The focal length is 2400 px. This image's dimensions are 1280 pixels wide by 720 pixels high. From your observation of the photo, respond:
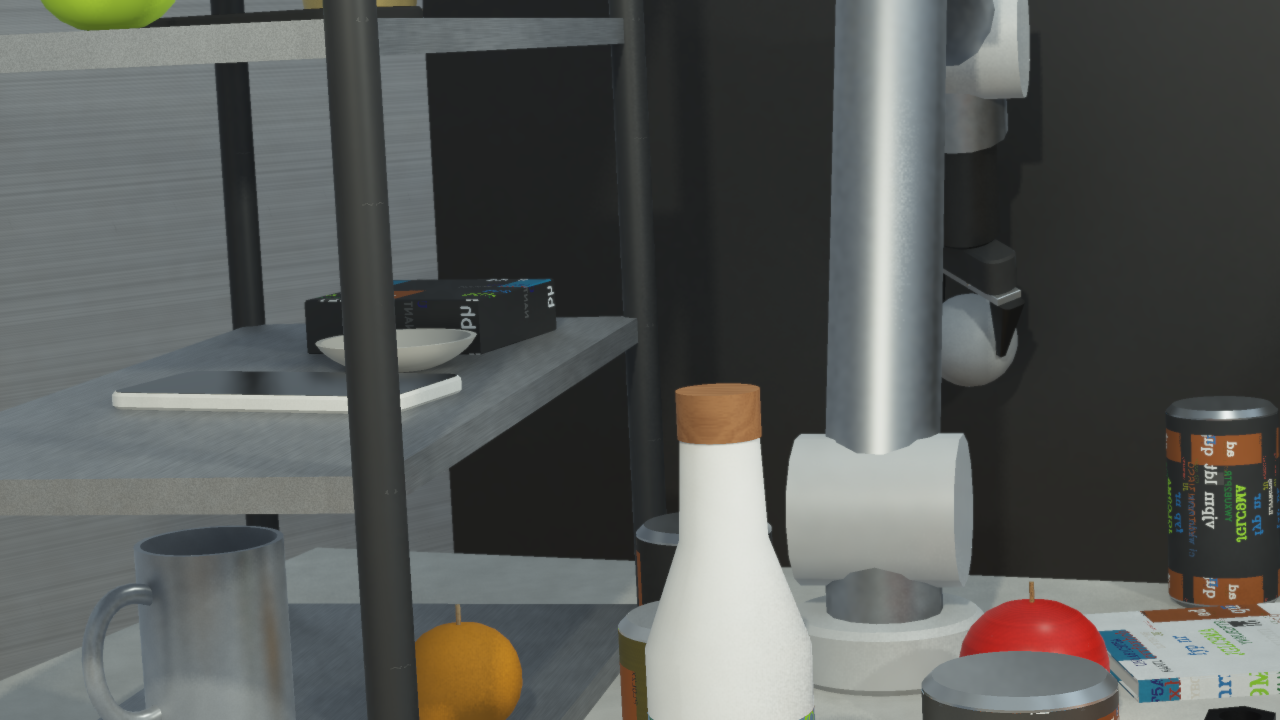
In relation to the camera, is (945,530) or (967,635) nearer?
(967,635)

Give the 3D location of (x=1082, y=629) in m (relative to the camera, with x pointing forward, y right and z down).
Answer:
(1.179, 0.217, 0.132)

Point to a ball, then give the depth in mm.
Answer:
(971, 342), 1690 mm

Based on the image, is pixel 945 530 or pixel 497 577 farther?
pixel 497 577

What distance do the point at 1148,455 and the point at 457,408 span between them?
2.610 feet

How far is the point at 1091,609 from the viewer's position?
1.460 metres

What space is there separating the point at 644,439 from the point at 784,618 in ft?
1.959

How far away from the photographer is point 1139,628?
1361mm

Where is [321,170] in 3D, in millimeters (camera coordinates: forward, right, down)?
(3778, -501, -298)

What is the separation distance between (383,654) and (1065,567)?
3.120 ft

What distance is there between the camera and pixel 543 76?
1892 millimetres

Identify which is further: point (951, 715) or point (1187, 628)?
point (1187, 628)

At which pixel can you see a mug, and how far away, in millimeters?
(203, 627), 1151 millimeters

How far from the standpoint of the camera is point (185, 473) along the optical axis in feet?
3.155

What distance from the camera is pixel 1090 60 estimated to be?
172.9 centimetres

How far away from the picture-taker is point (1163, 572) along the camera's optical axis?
69.32 inches

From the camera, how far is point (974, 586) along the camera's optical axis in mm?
1534

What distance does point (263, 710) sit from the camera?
116.7cm

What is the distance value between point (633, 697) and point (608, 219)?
0.908 meters
